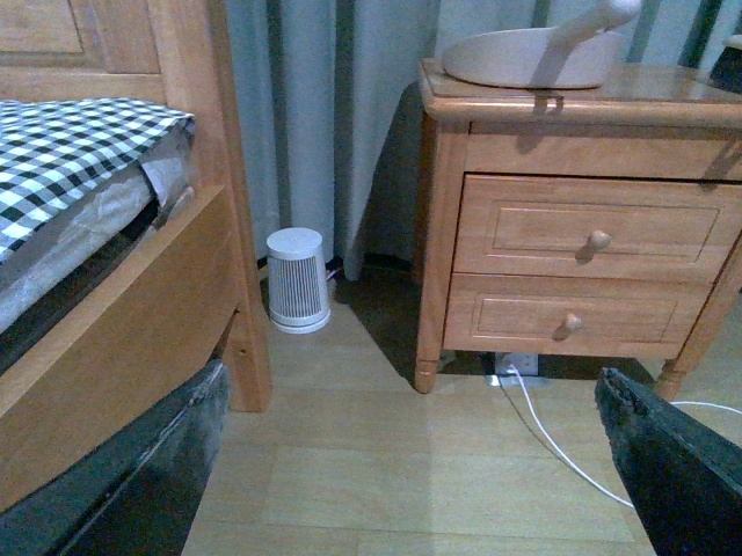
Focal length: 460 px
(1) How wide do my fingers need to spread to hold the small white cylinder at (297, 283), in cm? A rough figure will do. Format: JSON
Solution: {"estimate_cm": 11}
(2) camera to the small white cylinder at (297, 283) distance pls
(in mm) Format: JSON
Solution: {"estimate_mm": 933}
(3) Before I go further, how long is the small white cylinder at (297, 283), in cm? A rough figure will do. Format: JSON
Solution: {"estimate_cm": 22}
